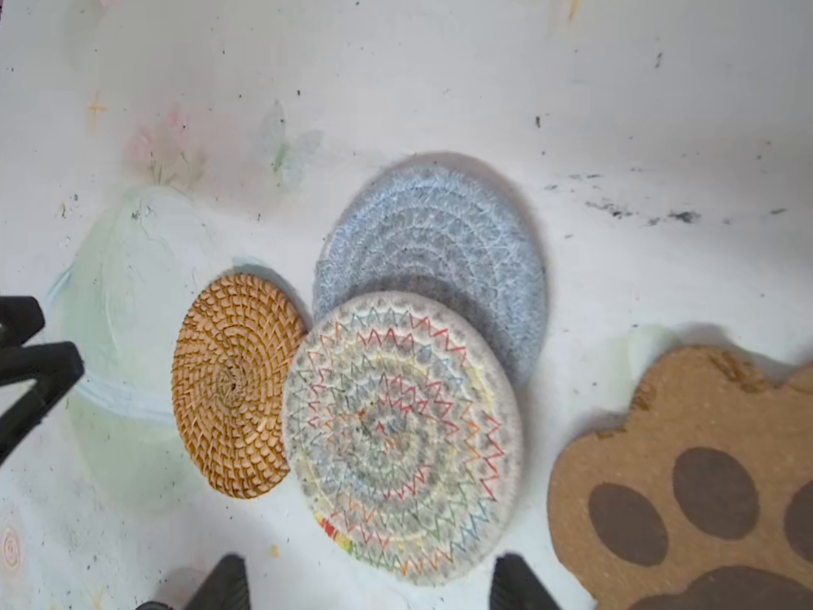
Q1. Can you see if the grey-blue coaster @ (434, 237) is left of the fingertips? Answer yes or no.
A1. No

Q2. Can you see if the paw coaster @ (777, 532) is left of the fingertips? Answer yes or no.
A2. No

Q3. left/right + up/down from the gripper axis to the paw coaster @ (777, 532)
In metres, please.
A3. Right 0.114m, down 0.027m

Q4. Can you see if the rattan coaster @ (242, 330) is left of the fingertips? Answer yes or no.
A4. Yes

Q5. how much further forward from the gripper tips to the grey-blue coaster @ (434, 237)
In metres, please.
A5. 0.125m

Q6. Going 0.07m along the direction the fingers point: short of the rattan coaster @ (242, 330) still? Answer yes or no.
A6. Yes

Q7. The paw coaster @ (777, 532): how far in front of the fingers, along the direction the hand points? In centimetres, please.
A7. 3.1cm

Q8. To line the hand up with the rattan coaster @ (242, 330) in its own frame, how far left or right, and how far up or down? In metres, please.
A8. Left 0.063m, down 0.042m

